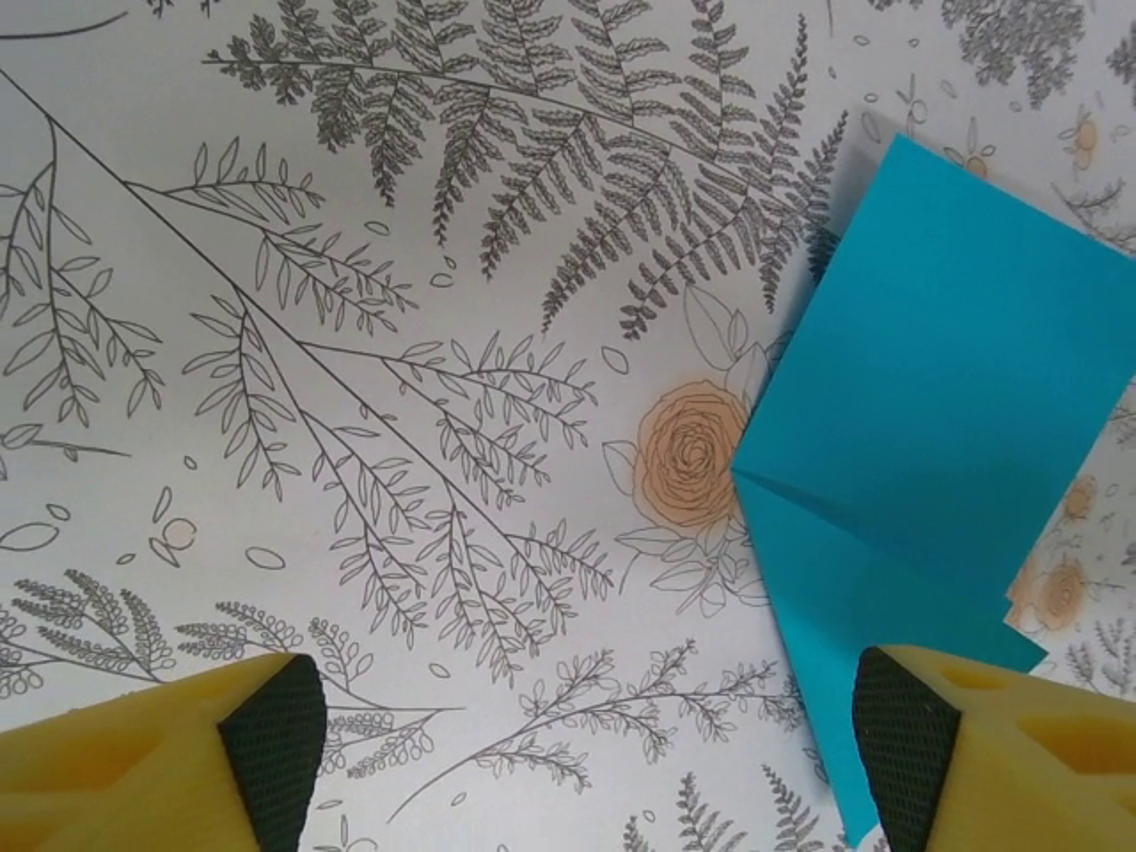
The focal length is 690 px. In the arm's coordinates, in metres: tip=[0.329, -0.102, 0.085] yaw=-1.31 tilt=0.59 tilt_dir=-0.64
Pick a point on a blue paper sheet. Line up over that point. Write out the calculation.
Blue paper sheet: pixel (955, 368)
Where the gripper would land: (439, 554)
Gap right in the image ≈ 0.141 m
Gap up in the image ≈ 0.039 m
Image right, in the arm's axes = (cos(yaw), sin(yaw)) = (cos(-1.31), sin(-1.31)) = (0.258, -0.966)
Image up, in the arm's axes = (-sin(yaw), cos(yaw)) = (0.966, 0.258)
Move = gap right × image right + gap up × image up = 0.141 × (0.258, -0.966) + 0.039 × (0.966, 0.258) = (0.074, -0.126) m
Goal = tip + move = (0.329, -0.102) + (0.074, -0.126) = (0.403, -0.228) m
Length of the move = √(0.074² + (-0.126)²) = 0.146 m
Lined up already (within 0.02 m)? 0.146 ≥ 0.02, so no
